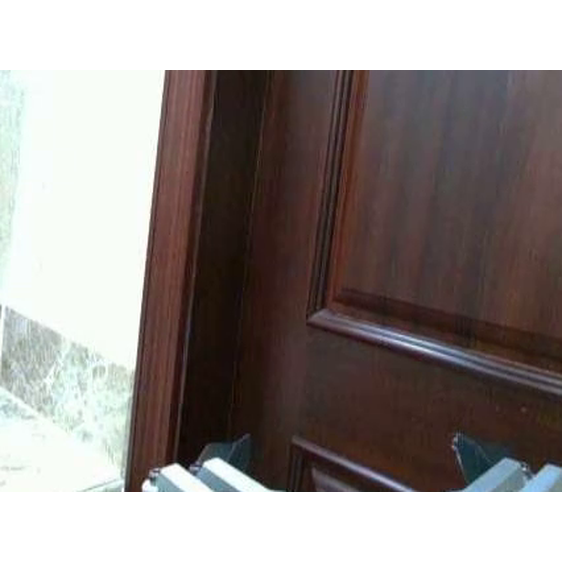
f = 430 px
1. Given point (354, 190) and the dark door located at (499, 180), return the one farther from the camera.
Point (354, 190)
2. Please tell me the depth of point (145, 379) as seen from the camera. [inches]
23.4 inches
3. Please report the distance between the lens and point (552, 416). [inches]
16.2 inches
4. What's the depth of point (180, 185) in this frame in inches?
22.6 inches
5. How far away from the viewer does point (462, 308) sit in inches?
18.6 inches
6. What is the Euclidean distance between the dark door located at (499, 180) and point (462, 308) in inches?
4.5 inches
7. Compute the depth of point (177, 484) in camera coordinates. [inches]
6.2 inches
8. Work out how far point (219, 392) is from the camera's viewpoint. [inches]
25.1 inches
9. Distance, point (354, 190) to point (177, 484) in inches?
17.6 inches
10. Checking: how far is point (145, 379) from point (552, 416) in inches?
19.4 inches
